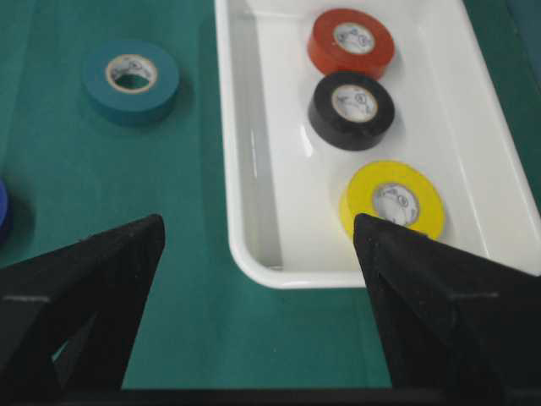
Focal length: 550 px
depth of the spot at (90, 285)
Close to 10.9 centimeters.
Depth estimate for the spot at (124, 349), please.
Looks like 13.1 centimeters.
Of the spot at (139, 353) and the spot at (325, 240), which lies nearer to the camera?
the spot at (139, 353)
